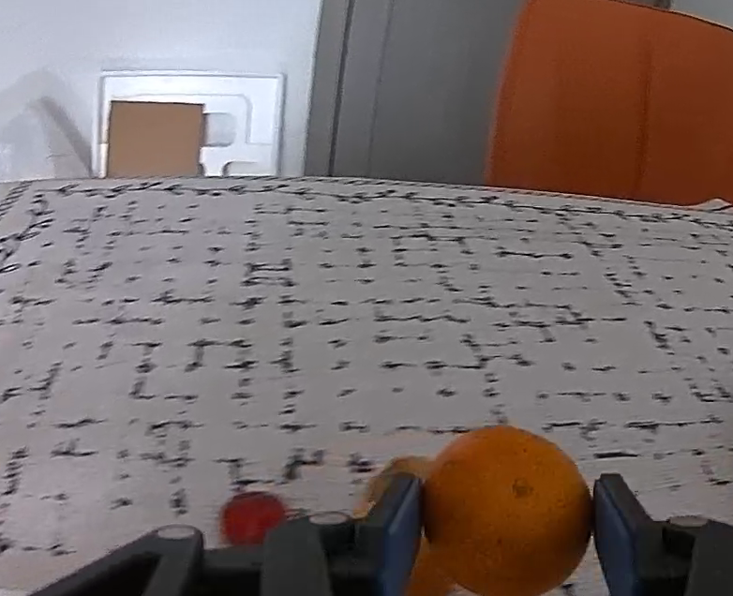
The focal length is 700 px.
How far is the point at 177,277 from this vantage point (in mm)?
377

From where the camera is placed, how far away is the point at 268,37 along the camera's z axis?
158.6cm

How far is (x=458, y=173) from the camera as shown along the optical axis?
5.869 ft

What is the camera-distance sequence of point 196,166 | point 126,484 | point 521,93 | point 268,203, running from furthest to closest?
1. point 196,166
2. point 521,93
3. point 268,203
4. point 126,484

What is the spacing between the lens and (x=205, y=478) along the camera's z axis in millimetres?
250

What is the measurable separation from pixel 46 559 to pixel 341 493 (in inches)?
4.43

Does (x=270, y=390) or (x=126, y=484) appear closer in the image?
(x=126, y=484)

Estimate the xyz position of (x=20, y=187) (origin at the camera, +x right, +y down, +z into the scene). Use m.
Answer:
(-0.263, -0.082, 0.473)

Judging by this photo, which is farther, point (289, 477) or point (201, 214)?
point (201, 214)

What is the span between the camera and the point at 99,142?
161.1 centimetres

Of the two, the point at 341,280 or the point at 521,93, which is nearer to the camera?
the point at 341,280

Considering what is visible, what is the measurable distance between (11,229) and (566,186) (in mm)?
563

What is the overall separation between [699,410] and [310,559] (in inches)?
10.96

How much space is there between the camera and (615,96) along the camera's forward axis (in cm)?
77.1

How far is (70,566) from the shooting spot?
0.693 feet

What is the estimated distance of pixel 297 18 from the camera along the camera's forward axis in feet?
5.149

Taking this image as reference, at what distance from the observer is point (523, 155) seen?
0.696 meters

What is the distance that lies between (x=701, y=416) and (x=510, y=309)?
0.120 m

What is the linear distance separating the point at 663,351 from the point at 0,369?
33.8 centimetres

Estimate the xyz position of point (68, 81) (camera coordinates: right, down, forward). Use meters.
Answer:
(-0.763, -0.529, 1.574)

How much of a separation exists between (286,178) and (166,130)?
1.218 meters

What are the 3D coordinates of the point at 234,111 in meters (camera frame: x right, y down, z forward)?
(-0.332, -0.448, 1.646)

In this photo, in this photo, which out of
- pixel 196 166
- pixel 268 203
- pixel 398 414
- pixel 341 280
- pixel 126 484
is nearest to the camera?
pixel 126 484
